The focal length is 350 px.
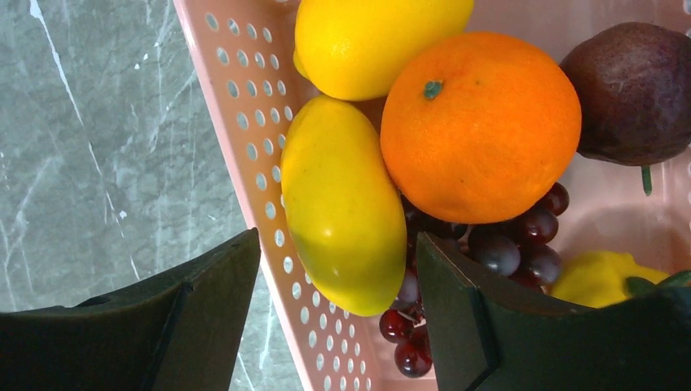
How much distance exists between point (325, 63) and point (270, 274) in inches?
3.99

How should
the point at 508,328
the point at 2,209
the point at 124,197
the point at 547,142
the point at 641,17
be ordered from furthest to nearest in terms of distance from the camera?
the point at 2,209
the point at 124,197
the point at 641,17
the point at 547,142
the point at 508,328

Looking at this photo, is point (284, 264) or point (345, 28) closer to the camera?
point (345, 28)

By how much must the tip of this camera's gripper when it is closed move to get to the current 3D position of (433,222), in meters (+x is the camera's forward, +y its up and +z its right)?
(0.020, 0.005, 0.044)

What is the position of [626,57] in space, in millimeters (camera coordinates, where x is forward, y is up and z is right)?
(134, 52, 105)

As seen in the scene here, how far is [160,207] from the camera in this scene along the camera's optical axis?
0.919ft

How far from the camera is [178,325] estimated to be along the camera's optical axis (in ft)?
0.26

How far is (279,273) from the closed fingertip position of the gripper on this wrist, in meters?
0.04

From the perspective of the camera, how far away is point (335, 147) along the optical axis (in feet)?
0.49

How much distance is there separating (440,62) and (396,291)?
0.299 ft

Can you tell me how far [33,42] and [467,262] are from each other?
347 millimetres

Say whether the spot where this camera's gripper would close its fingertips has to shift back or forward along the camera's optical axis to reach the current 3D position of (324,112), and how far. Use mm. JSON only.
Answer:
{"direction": "forward", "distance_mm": 19}

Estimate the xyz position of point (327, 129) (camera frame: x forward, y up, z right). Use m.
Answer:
(0.159, 0.029, -0.011)

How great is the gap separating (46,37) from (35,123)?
7.3 cm

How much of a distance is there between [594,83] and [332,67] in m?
0.11

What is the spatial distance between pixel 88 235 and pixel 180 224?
102 millimetres

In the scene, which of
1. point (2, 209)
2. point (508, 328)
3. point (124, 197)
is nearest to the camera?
point (508, 328)

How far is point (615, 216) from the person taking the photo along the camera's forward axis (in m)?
0.20

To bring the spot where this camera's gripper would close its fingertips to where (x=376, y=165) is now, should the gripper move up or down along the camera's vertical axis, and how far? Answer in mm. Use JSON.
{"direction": "up", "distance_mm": 30}

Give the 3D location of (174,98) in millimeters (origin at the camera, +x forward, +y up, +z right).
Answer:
(249, 67, -126)

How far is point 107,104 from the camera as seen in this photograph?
0.27 meters

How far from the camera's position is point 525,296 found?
3.02 inches

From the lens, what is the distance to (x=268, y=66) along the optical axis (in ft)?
0.63

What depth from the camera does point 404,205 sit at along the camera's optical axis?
16.7 cm

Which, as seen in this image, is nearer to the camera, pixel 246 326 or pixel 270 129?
pixel 270 129

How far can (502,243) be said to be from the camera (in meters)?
0.16

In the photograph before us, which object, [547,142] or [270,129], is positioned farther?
[270,129]
